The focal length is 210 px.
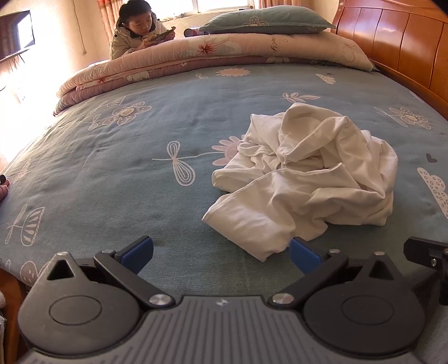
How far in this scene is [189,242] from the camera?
24.8 centimetres

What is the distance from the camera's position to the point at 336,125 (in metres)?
0.227

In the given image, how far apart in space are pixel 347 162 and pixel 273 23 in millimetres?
992

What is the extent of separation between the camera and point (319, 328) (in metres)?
0.043

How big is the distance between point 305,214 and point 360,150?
0.358 feet

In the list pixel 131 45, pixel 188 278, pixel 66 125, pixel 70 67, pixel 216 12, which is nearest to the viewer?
pixel 188 278

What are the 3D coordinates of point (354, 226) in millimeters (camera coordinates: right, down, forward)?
(171, 48, 228)

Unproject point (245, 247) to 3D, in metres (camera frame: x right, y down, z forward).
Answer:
(0.025, 0.064, 0.222)

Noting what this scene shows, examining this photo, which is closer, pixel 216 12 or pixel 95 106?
pixel 95 106

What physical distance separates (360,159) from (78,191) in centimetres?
46.8

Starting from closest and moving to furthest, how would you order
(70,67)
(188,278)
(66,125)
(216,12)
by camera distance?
(188,278), (66,125), (70,67), (216,12)

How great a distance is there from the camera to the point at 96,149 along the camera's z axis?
1.459 feet

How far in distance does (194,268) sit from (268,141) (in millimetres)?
206

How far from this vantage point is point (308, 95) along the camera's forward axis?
534 millimetres

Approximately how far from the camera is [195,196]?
0.300m

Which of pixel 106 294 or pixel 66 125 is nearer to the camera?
pixel 106 294

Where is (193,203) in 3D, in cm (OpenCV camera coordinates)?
(-4.0, 2.0, 29.1)

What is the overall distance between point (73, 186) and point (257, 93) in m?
0.541

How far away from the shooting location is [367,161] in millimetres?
208

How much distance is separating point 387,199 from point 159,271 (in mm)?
301

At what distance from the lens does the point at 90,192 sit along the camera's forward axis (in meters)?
0.333

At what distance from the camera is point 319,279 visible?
2.71 inches
